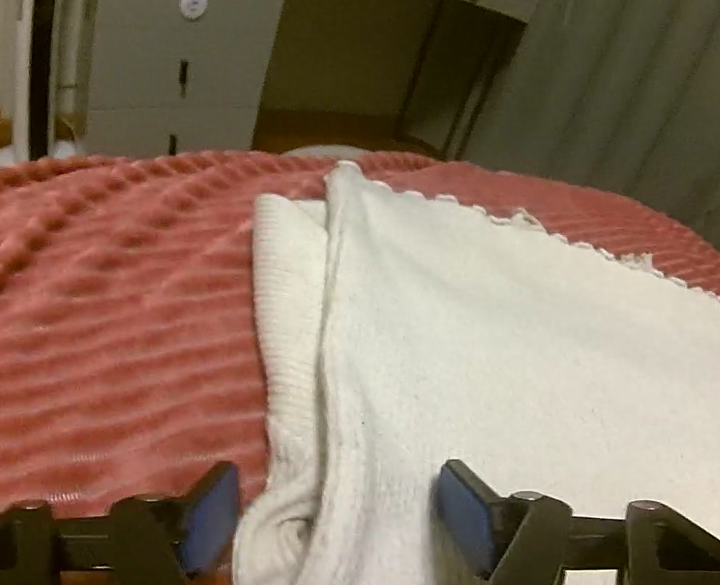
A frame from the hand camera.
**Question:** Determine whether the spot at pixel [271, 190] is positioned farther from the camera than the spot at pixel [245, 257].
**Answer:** yes

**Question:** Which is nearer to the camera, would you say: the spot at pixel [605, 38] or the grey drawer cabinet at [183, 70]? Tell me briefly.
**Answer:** The closer one is the grey drawer cabinet at [183, 70].

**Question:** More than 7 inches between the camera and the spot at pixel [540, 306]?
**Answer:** yes

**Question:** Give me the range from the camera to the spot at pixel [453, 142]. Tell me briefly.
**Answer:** Looks like 67.8 inches.

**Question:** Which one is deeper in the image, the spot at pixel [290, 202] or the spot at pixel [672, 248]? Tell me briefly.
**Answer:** The spot at pixel [672, 248] is further.

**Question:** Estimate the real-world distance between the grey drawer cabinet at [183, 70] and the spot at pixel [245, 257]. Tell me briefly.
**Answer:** Approximately 37.7 inches.

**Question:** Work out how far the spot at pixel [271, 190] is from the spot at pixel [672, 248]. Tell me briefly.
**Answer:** roughly 14.7 inches

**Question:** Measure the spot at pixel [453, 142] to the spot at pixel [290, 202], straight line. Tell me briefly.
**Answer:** Around 61.9 inches, point to point.

